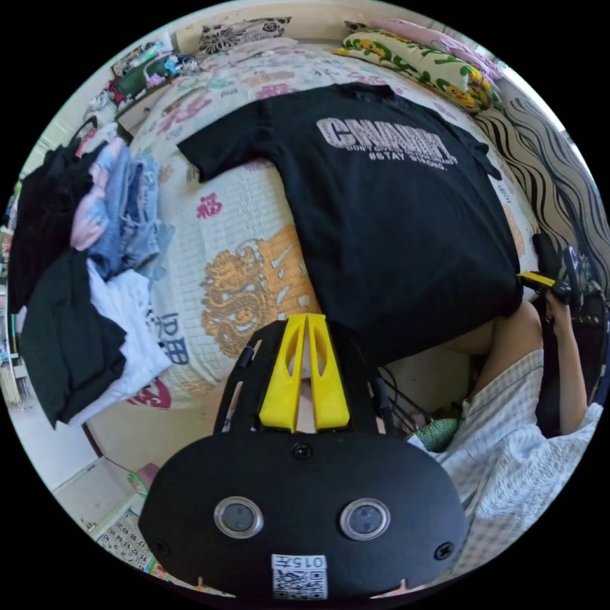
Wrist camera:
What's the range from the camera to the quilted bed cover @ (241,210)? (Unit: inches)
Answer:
10.6 in
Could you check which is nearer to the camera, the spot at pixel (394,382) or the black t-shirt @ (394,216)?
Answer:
The black t-shirt @ (394,216)
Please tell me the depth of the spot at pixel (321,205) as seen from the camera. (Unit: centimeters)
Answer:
25.9 cm
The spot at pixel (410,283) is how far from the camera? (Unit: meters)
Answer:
0.268 m
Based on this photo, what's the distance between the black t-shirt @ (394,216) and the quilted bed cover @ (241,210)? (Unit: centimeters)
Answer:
26.6 cm
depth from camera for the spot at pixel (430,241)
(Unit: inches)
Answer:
10.3 in
